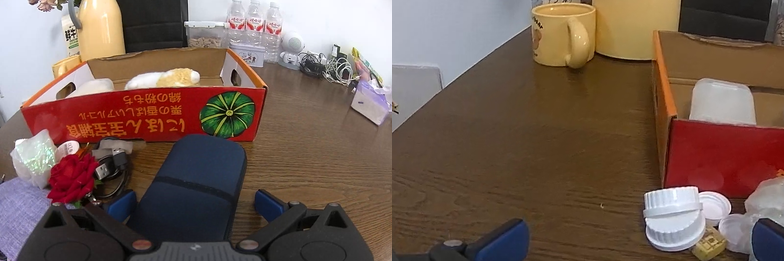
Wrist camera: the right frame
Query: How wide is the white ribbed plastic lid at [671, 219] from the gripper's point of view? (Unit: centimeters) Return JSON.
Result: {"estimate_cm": 2.4}
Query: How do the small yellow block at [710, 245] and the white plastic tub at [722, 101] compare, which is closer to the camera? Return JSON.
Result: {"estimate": "small yellow block"}
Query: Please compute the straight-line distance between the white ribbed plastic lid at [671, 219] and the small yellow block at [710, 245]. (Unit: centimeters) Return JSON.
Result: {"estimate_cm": 3.2}
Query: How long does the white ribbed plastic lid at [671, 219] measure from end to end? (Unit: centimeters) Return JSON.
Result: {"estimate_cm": 3.9}
